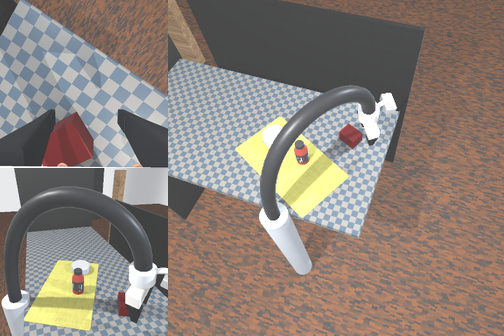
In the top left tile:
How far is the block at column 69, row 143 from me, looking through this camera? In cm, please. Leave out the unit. 16.0
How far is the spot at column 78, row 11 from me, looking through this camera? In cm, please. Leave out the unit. 84.5
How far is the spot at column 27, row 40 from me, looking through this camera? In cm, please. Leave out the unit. 19.5
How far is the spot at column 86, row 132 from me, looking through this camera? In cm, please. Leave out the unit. 18.5
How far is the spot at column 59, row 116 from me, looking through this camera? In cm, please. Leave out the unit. 20.3
